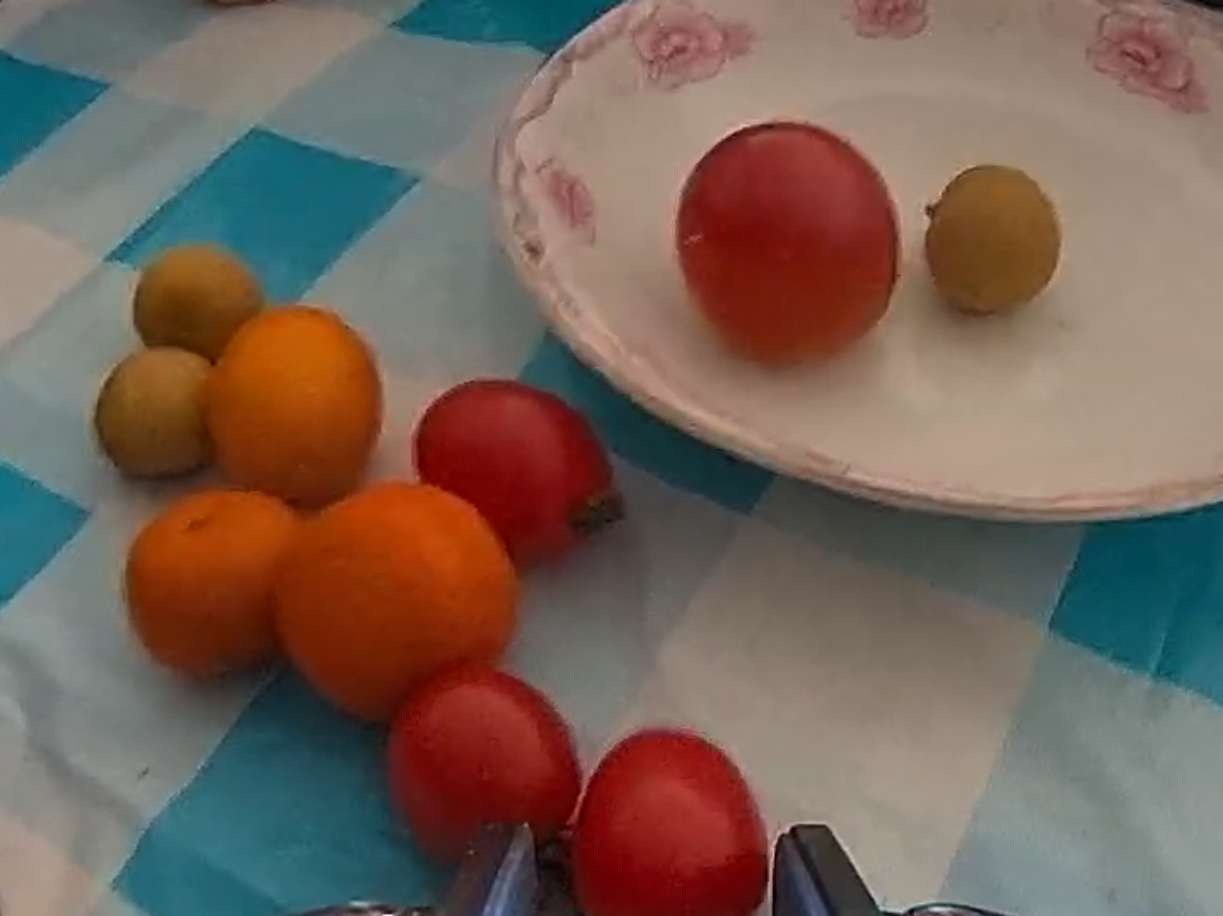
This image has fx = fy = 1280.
Suppose a toss meant for the red fruit at (788,224) hit the small brown-green round fruit at (996,224) instead. Did it go wide to the left or right of the target, as seen by the camera?
right

A hand sweeping in sideways from the left side of the frame would come level with which one first, the red fruit at (788,224) or the small brown-green round fruit at (996,224)?
the red fruit

